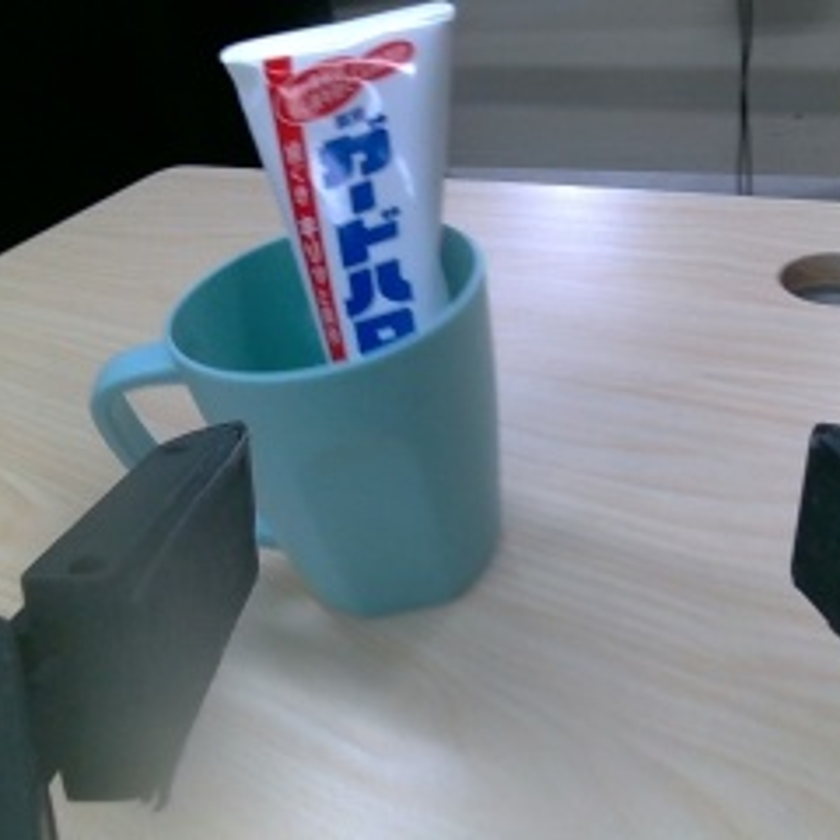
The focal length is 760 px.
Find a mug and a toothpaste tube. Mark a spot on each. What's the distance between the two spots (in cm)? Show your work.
Mug: at (372, 428), depth ≈ 18.4 cm
Toothpaste tube: at (341, 82), depth ≈ 18.9 cm
Offset in the image plane ≈ 8.7 cm
Depth offset = 18.9 - 18.4 = 0.5 cm
Straight-line distance = sqrt(offset in the image plane^2 + depth offset^2) = sqrt(8.7^2 + 0.5^2) = 8.7 cm
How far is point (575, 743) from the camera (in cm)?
19.8
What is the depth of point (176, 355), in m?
0.189
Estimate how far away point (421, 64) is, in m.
0.189
